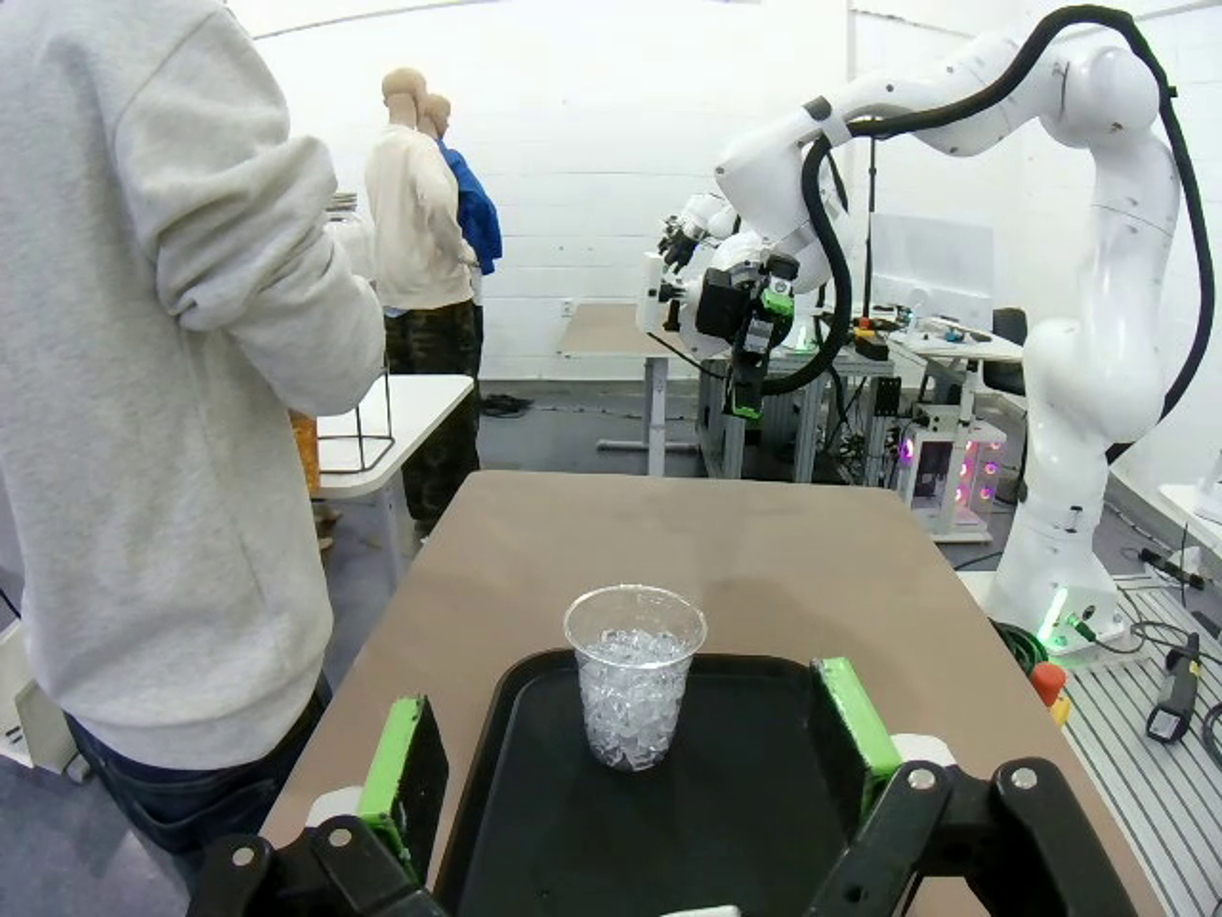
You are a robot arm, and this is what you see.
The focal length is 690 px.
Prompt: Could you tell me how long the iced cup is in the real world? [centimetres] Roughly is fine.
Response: ~12 cm

